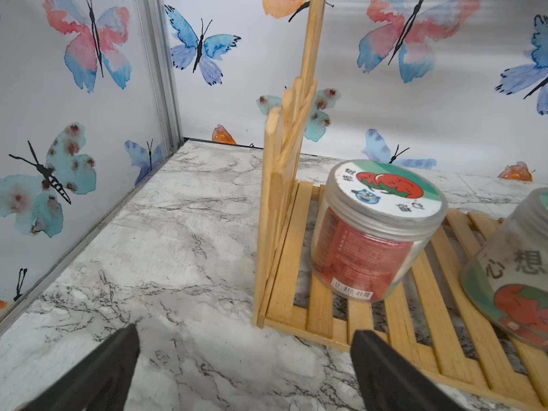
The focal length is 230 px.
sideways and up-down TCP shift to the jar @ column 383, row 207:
Right by 0.093 m, up by 0.019 m.
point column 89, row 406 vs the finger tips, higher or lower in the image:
Lower.
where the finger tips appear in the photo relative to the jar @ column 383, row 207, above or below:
Below.
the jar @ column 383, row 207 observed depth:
0.154 m.
